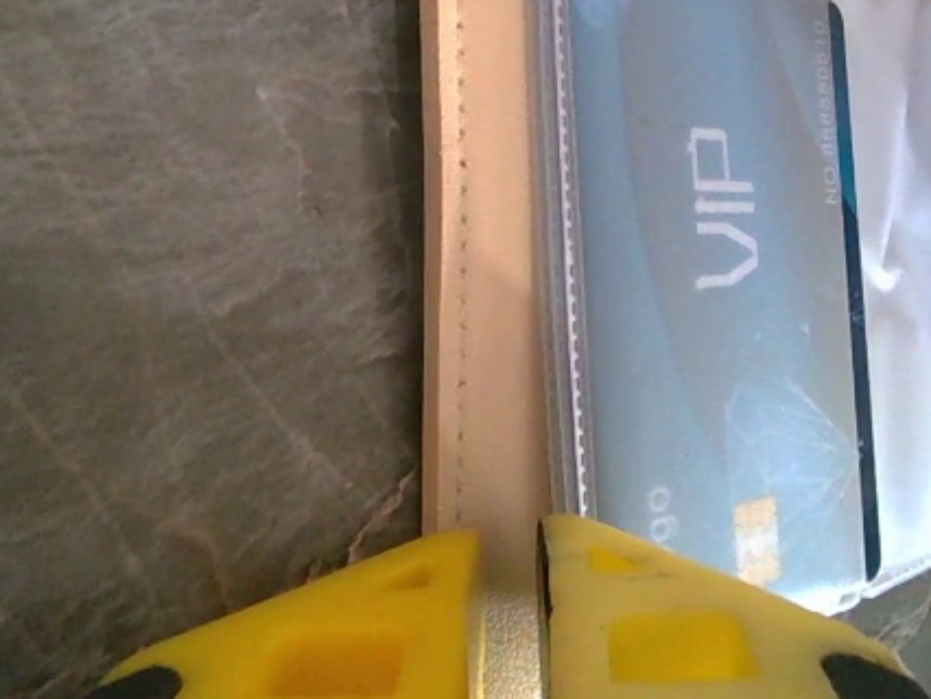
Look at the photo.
<question>Tell me whether the blue VIP credit card located at column 709, row 269 is left or right of the tan leather-like folding card holder located at column 460, row 158 in the image.</question>
<answer>right</answer>
<question>In image coordinates, must the blue VIP credit card located at column 709, row 269 move up or down to reach the tan leather-like folding card holder located at column 460, row 158?</question>
<answer>up</answer>
<question>In the direction the gripper is pointing, would moving 0.04 meters take the fingertips beyond the blue VIP credit card located at column 709, row 269?</question>
<answer>yes</answer>
